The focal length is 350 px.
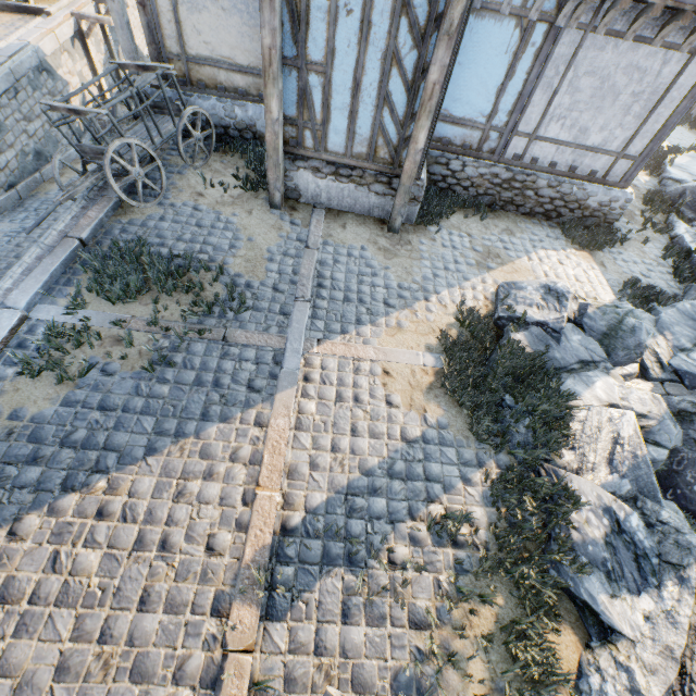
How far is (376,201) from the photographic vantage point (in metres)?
7.61

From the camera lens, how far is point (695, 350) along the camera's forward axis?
6.38 m

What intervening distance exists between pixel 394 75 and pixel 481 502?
6.77 meters

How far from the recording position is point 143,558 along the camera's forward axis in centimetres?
362

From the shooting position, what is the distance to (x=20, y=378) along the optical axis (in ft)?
15.0

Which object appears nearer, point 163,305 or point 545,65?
point 163,305

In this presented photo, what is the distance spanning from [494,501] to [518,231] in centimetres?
660

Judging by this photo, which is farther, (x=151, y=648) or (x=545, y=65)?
(x=545, y=65)

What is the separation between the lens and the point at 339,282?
6.48 m

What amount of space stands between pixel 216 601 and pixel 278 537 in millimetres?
798

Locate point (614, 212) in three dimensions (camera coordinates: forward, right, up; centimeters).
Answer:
(845, 649, 329)

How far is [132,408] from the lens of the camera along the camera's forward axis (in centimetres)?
454

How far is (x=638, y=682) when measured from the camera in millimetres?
3311

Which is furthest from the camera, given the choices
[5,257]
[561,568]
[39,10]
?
[39,10]

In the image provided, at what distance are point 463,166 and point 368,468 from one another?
23.8ft

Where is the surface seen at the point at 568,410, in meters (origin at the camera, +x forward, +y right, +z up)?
(5.09, 3.22, -0.91)

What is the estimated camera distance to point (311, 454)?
4.50m

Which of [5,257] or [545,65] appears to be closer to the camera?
[545,65]

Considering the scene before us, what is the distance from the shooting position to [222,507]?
4000 millimetres

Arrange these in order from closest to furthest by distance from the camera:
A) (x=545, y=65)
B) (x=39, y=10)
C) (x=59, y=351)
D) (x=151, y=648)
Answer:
(x=151, y=648), (x=59, y=351), (x=545, y=65), (x=39, y=10)

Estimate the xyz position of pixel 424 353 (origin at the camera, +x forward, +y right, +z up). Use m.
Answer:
(5.72, 1.26, -0.10)

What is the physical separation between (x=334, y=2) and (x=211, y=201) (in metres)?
4.05

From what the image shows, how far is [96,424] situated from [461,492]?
15.4ft
